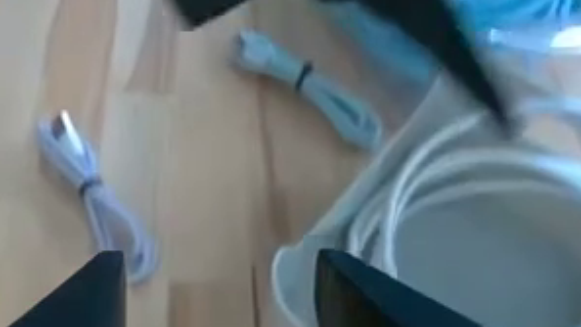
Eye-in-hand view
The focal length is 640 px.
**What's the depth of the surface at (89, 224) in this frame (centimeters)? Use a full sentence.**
In camera coordinates, the surface at (89, 224) has a depth of 33.4 cm.

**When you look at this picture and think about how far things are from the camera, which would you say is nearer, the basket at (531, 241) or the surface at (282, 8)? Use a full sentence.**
Comparing the basket at (531, 241) with the surface at (282, 8), the nearer to the camera is the basket at (531, 241).

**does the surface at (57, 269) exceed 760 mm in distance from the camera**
No

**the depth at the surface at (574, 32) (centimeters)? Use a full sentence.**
The camera sees the surface at (574, 32) at a depth of 44.2 cm.

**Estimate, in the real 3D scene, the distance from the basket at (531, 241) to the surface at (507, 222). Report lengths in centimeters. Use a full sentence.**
The vector from the basket at (531, 241) to the surface at (507, 222) has a length of 1.6 cm.

